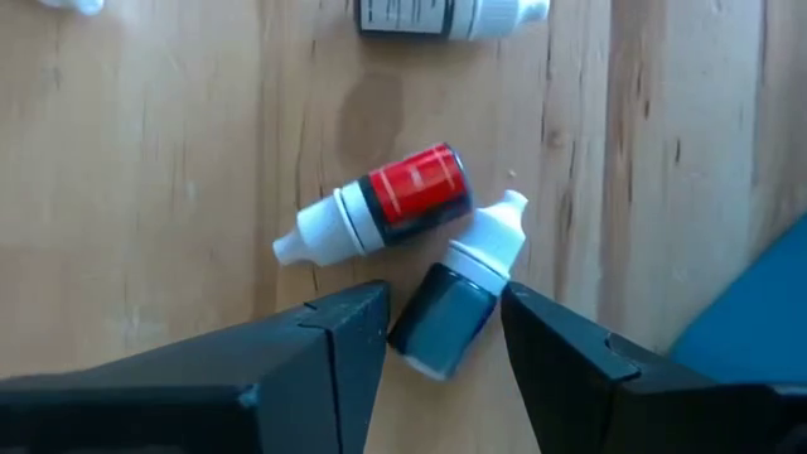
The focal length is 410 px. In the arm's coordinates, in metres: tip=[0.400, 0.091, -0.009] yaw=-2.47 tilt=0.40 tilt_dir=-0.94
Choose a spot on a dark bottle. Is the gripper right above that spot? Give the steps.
Dark bottle: at (460, 299)
Spot straight below the gripper: (450, 296)
Gap right in the picture ≈ 0.000 m
Gap up in the picture ≈ 0.001 m
Picture right, in the arm's axes = (cos(yaw), sin(yaw)) = (cos(-2.47), sin(-2.47)) = (-0.783, -0.622)
Picture up, in the arm's axes = (-sin(yaw), cos(yaw)) = (0.622, -0.783)
Move = gap right × picture right + gap up × picture up = 0.000 × (-0.783, -0.622) + 0.001 × (0.622, -0.783) = (0.001, -0.001) m
New position = tip + move = (0.400, 0.091) + (0.001, -0.001) = (0.401, 0.090) m
Length of the move = √(0.001² + (-0.001)²) = 0.001 m
Lined up (within 0.02 m)? 0.001 < 0.02, so yes
